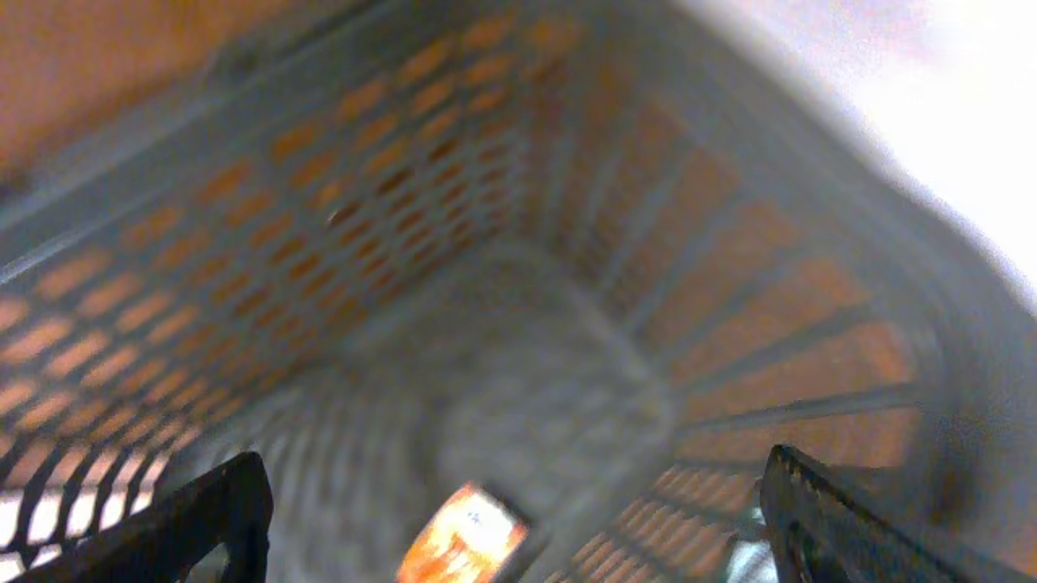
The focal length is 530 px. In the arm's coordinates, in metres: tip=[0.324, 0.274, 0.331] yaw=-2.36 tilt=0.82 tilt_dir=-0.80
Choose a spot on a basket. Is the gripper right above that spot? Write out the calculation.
Basket: at (480, 245)
Where the gripper would land: (513, 488)
Gap right in the picture ≈ -0.030 m
Gap up in the picture ≈ 0.194 m
Picture right, in the arm's axes = (cos(yaw), sin(yaw)) = (cos(-2.36), sin(-2.36)) = (-0.710, -0.704)
Picture up, in the arm's axes = (-sin(yaw), cos(yaw)) = (0.704, -0.710)
Move = gap right × picture right + gap up × picture up = -0.030 × (-0.710, -0.704) + 0.194 × (0.704, -0.710) = (0.158, -0.117) m
Goal = tip + move = (0.324, 0.274) + (0.158, -0.117) = (0.482, 0.157) m
Distance to move = √(0.158² + (-0.117)²) = 0.197 m
Lined up (within 0.02 m)? 0.197 ≥ 0.02, so no
